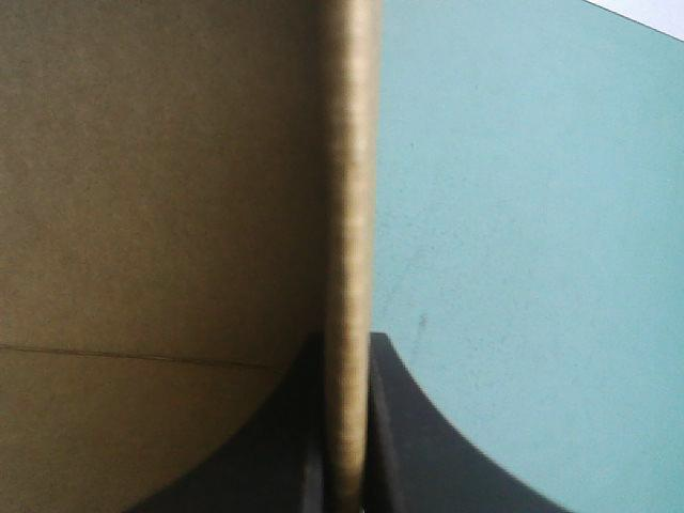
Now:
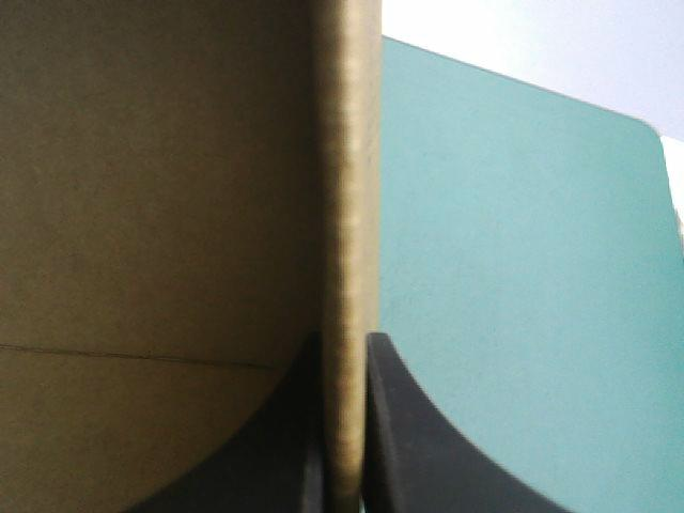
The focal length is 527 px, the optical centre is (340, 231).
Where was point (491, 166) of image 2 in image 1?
[553, 107]
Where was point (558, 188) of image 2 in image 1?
[629, 137]
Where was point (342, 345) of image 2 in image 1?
moved
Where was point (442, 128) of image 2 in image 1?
[502, 60]
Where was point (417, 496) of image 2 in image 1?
on the gripper
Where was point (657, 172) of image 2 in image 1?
out of view
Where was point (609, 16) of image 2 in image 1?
out of view
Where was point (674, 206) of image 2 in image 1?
out of view
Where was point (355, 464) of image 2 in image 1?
moved
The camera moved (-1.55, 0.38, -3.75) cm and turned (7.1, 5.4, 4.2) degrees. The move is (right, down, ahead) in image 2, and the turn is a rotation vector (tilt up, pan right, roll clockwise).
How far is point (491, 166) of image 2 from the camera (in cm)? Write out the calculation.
Same point in image 1: (553, 107)
Lens distortion: small
With the camera's turn undone = (553, 107) rotated by (-7.1, -5.4, -4.2) degrees = (487, 164)
Disparity in x = 487 − 491 = -4 px, too small to triangulate
Depth ≈ 55.3 cm
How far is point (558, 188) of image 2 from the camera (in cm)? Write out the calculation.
Same point in image 1: (629, 137)
Lens distortion: small
With the camera's turn undone = (629, 137) rotated by (-7.1, -5.4, -4.2) degrees = (559, 188)
Disparity in x = 559 − 558 = 1 px, too small to triangulate
Depth ≈ 56.6 cm
